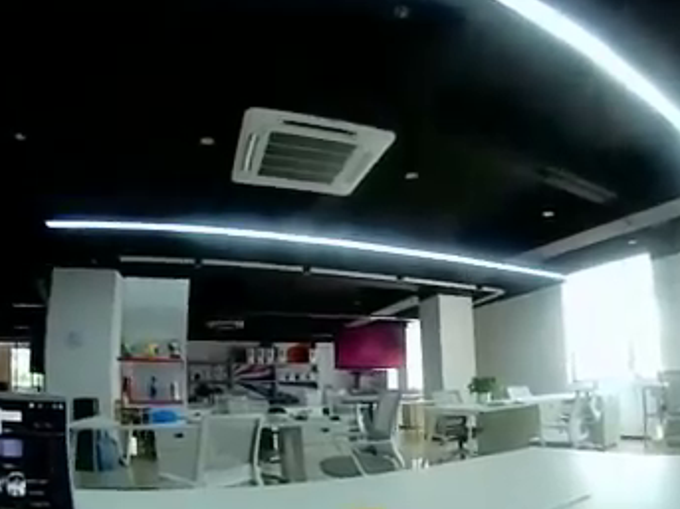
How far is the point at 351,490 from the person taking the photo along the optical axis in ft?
3.20

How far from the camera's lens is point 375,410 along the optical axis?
2.72 metres

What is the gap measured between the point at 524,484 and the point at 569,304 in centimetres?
430.5

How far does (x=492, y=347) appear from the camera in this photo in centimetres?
488.8

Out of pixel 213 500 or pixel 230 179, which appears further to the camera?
pixel 230 179

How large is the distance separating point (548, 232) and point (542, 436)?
2193mm

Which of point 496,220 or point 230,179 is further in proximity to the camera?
point 496,220

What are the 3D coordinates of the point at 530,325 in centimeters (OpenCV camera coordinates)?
(230.1, 84.6, 465.1)

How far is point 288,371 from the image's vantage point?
4838mm

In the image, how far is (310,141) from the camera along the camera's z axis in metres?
2.53

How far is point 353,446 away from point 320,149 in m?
2.01

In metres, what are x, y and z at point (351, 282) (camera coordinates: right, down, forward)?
(0.145, 0.336, 5.091)

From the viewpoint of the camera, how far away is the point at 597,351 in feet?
13.15

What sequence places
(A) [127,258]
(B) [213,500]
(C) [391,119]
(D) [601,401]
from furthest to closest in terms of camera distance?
(A) [127,258] > (D) [601,401] > (C) [391,119] > (B) [213,500]

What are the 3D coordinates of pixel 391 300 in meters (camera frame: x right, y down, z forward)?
(0.648, 0.574, 5.216)

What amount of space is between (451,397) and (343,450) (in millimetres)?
2306

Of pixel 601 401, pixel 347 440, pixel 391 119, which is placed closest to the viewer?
pixel 391 119

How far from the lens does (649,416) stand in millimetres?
3025

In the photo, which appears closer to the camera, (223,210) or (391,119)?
(391,119)

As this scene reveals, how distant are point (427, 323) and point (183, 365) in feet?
9.57

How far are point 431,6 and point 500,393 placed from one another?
4235 millimetres

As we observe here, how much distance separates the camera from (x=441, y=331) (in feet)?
15.81

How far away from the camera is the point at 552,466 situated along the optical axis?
3.173 ft
